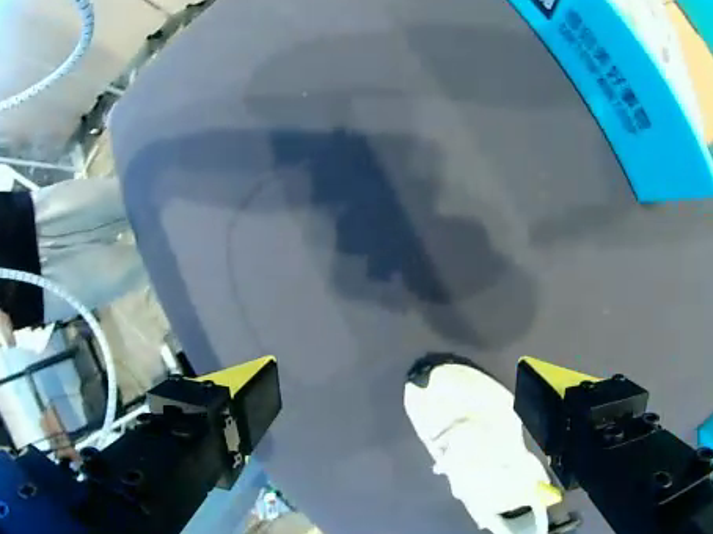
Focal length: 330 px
distance camera the surface at (525, 13)
[cm] Answer: That's 26.5 centimeters.
distance camera the surface at (175, 126)
[cm] Answer: That's 42.2 centimeters.
distance camera the surface at (418, 415)
[cm] Answer: That's 30.3 centimeters.
distance camera the shoe at pixel (467, 445)
[cm] Answer: That's 27.6 centimeters.
distance camera the surface at (409, 148)
[cm] Answer: That's 33.8 centimeters.
distance camera the surface at (410, 27)
[cm] Answer: That's 31.7 centimeters.
Please report the distance between the lens and the surface at (354, 239). [cm] Answer: It's 36.7 centimeters away.
What distance separates the surface at (570, 38) from the camera? [cm] Answer: 22.3 centimeters.
